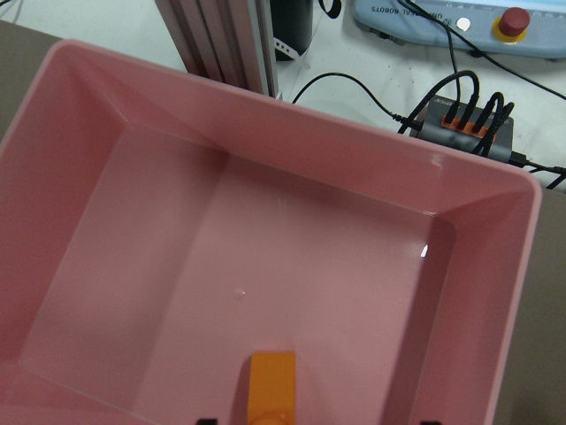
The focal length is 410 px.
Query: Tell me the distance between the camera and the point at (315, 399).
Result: 0.305 metres
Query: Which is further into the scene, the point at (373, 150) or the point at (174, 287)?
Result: the point at (174, 287)
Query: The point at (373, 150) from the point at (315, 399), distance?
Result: 0.187 metres
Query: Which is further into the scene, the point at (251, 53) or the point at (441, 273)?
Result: the point at (441, 273)
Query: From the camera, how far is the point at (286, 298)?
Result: 0.323 metres
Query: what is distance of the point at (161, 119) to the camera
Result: 0.339 metres
